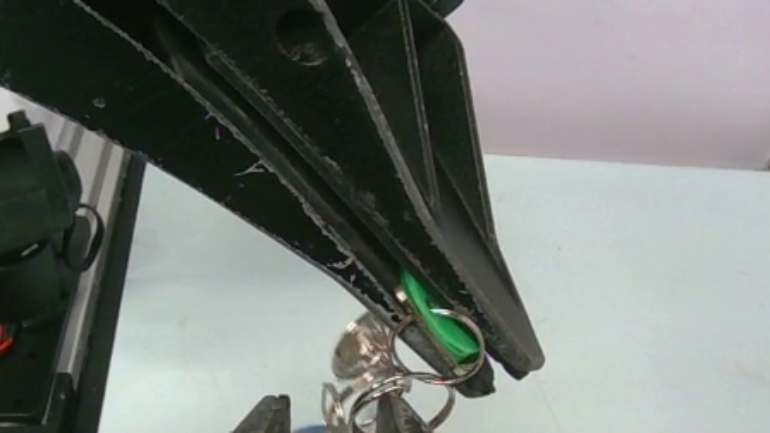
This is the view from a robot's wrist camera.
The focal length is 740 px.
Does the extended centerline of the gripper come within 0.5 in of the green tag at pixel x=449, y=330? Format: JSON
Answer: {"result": false}
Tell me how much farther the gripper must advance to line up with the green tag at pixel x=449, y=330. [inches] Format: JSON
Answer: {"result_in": 0.2}
